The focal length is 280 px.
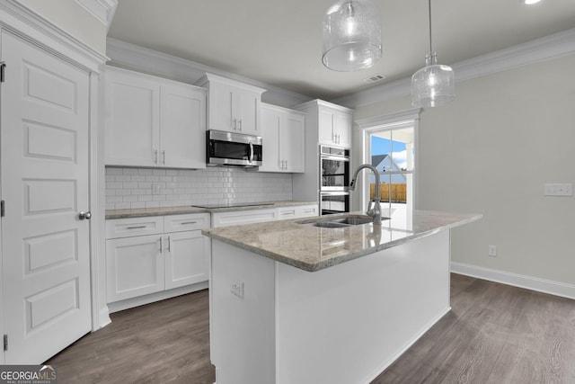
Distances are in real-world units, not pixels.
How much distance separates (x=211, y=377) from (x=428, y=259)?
1.73 meters

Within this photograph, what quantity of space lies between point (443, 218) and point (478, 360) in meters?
0.93

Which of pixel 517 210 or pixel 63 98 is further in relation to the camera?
pixel 517 210

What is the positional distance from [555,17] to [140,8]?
12.1 feet

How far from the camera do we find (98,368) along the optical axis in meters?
1.73

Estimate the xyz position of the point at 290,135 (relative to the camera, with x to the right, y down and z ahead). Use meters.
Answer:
(0.05, -0.86, 4.26)

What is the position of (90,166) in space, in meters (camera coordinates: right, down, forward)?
(-1.50, -0.19, 2.12)

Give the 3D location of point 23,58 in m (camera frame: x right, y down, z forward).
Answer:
(-1.55, -0.78, 1.65)

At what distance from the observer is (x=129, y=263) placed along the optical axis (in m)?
2.56

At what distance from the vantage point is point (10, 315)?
1604 millimetres

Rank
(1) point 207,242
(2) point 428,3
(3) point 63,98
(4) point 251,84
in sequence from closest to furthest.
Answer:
(3) point 63,98 → (2) point 428,3 → (1) point 207,242 → (4) point 251,84

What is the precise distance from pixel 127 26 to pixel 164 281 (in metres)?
2.49

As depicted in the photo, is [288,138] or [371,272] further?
[288,138]

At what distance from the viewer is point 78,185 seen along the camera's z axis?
2.03 metres

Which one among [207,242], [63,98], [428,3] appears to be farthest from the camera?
[207,242]

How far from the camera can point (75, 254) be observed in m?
2.03

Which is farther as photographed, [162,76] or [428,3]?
[162,76]

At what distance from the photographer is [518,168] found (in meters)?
3.13

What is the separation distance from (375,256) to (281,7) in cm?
218

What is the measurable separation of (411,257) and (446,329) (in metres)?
0.75

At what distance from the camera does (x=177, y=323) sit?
7.59 feet

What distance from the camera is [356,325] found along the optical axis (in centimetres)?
150

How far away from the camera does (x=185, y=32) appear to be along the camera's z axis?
278 centimetres
